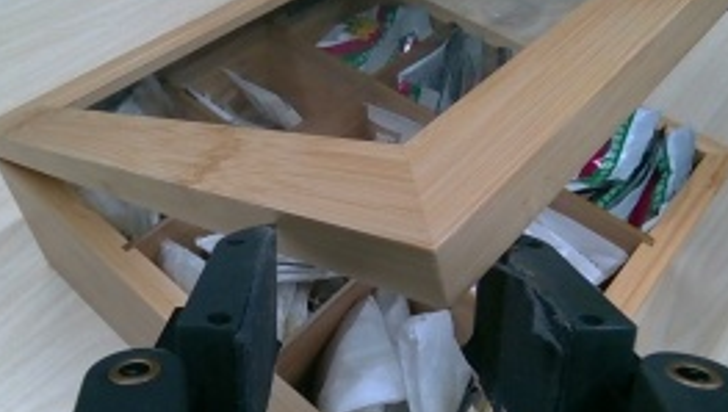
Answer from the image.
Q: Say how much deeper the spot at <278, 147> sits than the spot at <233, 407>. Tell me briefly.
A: Roughly 2.6 inches farther from the camera.
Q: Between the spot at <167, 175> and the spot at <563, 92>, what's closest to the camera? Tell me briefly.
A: The spot at <563, 92> is closer to the camera.
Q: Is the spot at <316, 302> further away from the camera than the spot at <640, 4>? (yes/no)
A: Yes.
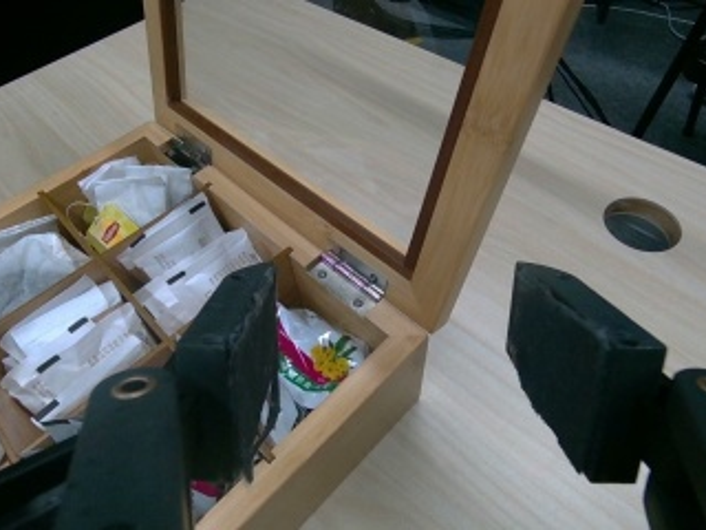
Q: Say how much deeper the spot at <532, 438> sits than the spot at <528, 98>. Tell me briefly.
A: Roughly 4.3 inches farther from the camera.
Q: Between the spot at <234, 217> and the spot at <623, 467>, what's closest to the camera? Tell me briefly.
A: The spot at <623, 467> is closer to the camera.
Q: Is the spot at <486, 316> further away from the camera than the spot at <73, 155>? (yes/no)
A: No.
